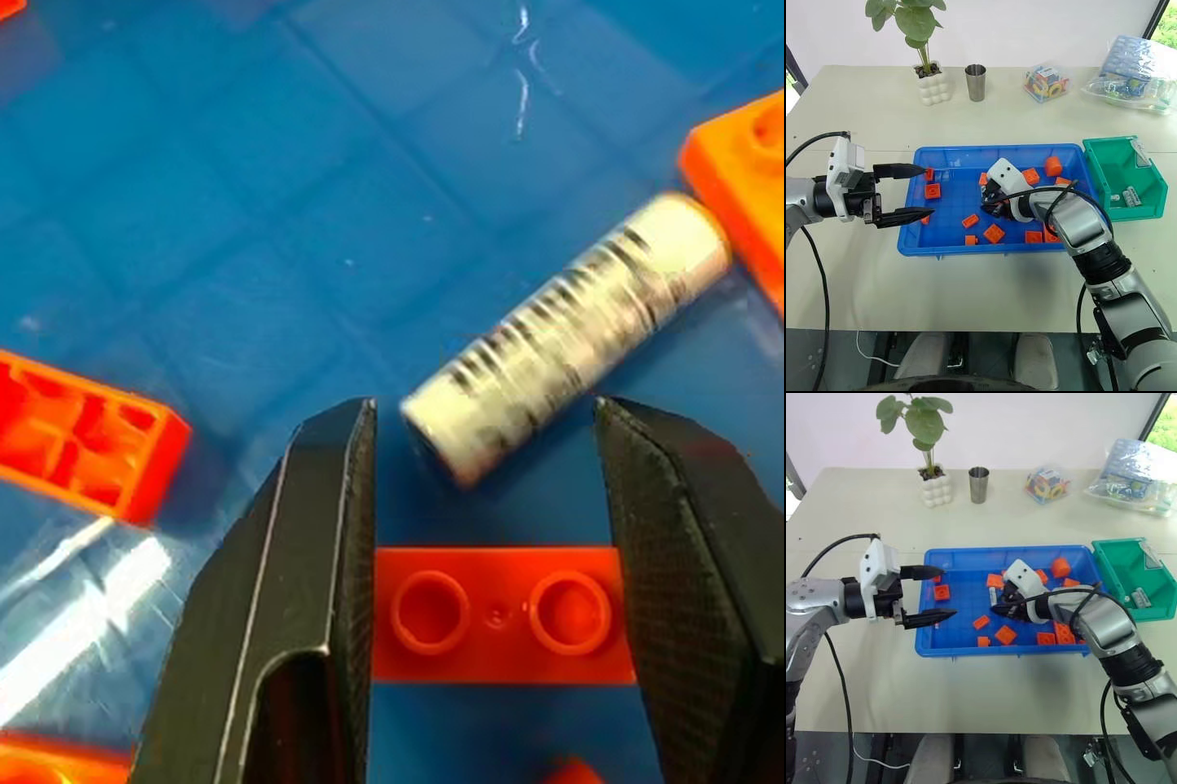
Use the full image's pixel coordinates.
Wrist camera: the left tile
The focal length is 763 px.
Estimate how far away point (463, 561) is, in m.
0.097
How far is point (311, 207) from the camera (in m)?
0.131
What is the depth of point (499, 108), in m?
0.133
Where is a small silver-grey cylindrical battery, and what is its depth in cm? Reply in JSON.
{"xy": [569, 334], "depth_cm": 10.5}
